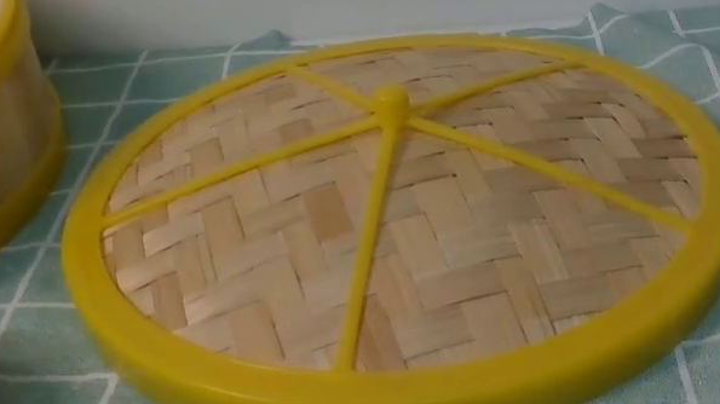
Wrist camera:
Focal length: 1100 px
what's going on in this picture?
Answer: a round woven lid with a yellow rim and spokes sits on a green cloth with white lines, with part of a similar yellow-edged item at the left.
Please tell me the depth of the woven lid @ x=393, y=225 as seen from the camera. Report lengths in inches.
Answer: About 15 inches.
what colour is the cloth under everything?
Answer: green with white lines
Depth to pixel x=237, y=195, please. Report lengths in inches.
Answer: About 16 inches.
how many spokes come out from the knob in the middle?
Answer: five spokes
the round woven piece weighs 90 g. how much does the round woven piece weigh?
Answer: it weighs 90 g.
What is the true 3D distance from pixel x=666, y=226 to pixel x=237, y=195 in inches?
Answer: About 6 inches.
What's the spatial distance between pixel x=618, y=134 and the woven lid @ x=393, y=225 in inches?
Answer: About 4 inches.
